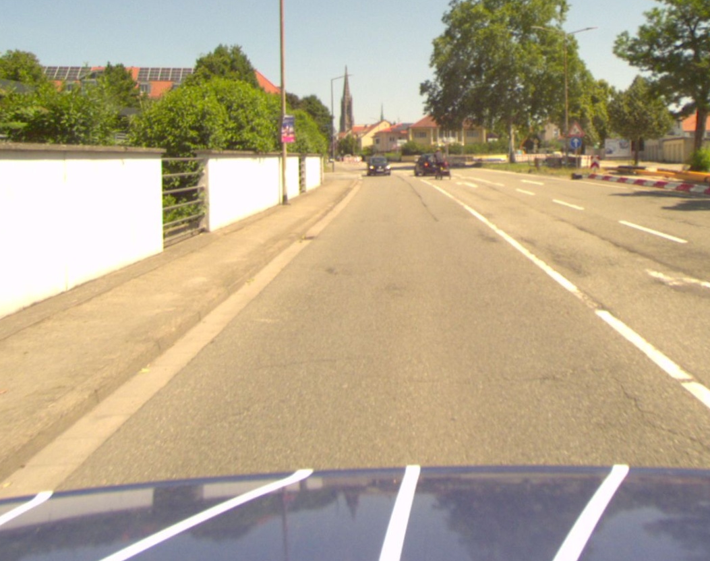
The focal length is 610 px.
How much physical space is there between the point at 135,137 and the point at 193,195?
5.46 ft

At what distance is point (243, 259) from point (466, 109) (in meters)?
53.3

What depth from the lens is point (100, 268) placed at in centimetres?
783

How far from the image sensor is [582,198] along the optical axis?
18.3m

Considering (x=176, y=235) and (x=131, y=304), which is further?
(x=176, y=235)

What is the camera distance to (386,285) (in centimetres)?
799

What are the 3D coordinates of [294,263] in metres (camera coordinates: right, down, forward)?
(-0.90, -0.30, 9.90)

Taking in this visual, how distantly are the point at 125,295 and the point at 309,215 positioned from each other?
9.45 meters

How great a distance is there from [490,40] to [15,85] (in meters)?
53.6

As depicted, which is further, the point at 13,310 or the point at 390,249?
the point at 390,249

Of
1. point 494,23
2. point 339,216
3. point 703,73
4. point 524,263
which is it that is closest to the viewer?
point 524,263

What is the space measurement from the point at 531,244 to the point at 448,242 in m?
1.49

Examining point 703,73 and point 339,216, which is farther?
point 703,73

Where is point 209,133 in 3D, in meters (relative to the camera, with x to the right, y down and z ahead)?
(-2.80, -2.88, 11.99)

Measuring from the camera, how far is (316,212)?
58.4ft

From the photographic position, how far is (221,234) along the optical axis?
12746 millimetres

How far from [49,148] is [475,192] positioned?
17.5 meters

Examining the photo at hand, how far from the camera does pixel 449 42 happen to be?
193ft

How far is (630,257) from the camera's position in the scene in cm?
888

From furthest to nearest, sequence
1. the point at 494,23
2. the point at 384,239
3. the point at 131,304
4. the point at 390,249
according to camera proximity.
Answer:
1. the point at 494,23
2. the point at 384,239
3. the point at 390,249
4. the point at 131,304

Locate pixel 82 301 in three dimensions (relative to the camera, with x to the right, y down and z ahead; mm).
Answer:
(-2960, 175, 7297)

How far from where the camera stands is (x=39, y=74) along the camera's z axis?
234 ft

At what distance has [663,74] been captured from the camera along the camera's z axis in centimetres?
3539
